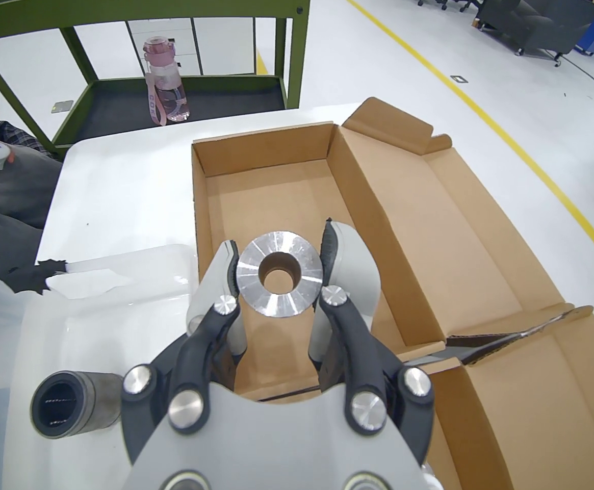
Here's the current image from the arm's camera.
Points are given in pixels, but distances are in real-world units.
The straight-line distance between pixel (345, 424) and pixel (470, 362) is 216mm.
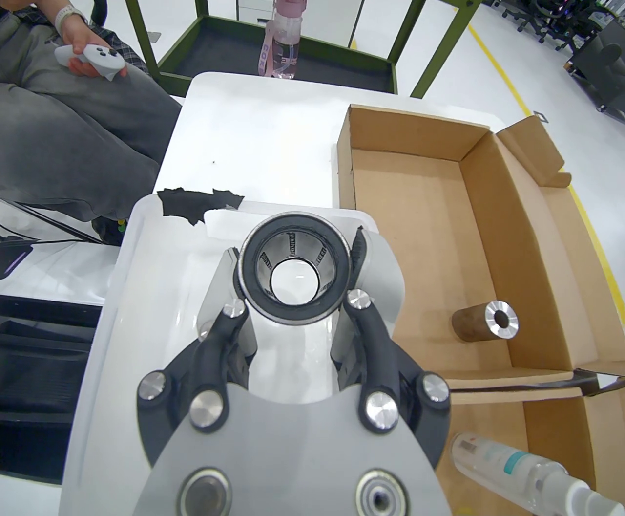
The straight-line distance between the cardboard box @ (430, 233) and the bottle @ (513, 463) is 243mm.
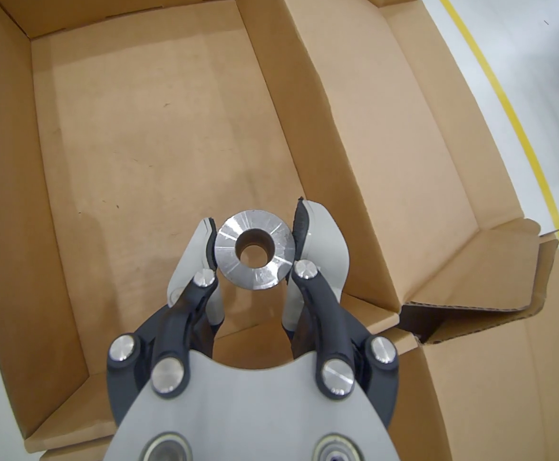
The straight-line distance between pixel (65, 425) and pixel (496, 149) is 451mm.
